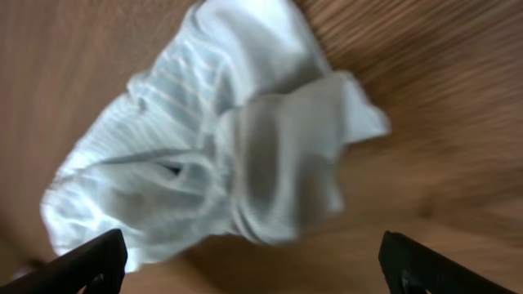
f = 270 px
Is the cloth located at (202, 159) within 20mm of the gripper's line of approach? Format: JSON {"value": false}
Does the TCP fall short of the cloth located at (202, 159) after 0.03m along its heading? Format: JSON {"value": true}
